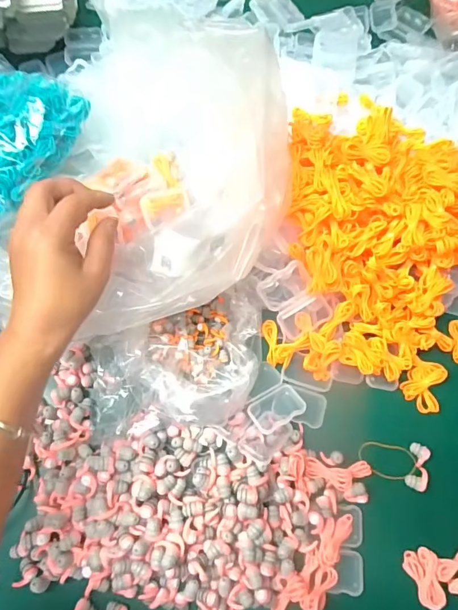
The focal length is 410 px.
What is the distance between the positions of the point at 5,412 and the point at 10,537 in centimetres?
21.6

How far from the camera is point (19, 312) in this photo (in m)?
0.29

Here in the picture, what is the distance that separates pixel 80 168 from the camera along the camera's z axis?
0.49 metres

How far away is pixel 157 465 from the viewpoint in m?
0.40

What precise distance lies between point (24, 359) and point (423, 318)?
15.55 inches

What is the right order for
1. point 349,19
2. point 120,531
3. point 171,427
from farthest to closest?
point 349,19 > point 171,427 > point 120,531

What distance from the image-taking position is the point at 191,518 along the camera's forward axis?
1.257 ft

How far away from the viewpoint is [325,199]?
1.371 ft

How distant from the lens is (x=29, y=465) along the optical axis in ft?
1.39

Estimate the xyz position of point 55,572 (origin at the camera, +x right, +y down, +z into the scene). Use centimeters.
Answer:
(-16.2, 25.1, 38.9)

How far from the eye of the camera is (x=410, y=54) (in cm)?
53.4

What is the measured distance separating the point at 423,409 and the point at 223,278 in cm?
26.7

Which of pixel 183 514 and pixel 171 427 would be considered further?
pixel 171 427

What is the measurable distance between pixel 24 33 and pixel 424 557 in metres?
0.82

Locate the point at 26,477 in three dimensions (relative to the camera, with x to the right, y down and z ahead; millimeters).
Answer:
(-206, 176, 422)

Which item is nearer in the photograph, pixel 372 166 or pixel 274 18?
pixel 372 166

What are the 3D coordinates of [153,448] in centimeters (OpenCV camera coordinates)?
(-7.3, 13.9, 40.2)

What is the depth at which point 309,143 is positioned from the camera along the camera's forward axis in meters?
0.43

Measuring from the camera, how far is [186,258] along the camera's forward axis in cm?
36.5

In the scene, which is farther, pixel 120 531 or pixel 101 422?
pixel 101 422

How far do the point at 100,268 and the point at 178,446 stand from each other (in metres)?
0.20

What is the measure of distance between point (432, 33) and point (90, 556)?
81.8 cm

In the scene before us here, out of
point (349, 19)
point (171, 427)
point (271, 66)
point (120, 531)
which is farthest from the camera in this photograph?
point (349, 19)
